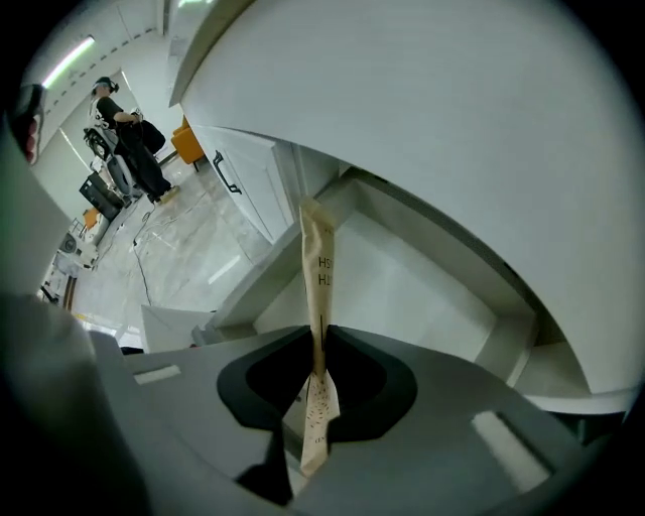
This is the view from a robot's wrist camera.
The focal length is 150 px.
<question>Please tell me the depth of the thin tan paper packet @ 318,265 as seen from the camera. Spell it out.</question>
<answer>Four inches.</answer>
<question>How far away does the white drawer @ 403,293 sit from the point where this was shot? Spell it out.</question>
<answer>Six inches.</answer>
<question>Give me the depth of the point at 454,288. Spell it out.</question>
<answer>Five inches.</answer>
